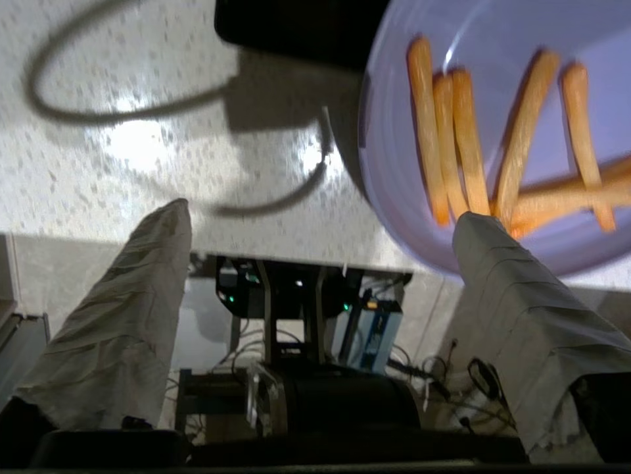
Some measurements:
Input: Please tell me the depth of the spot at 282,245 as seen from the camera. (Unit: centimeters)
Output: 22.7 centimeters
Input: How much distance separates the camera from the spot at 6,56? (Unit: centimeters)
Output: 16.5 centimeters
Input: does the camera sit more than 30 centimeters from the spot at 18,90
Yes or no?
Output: No
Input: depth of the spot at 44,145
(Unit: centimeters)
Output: 18.3 centimeters
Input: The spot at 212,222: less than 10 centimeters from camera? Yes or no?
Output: No
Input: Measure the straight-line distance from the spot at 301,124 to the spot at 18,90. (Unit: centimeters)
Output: 12.1 centimeters
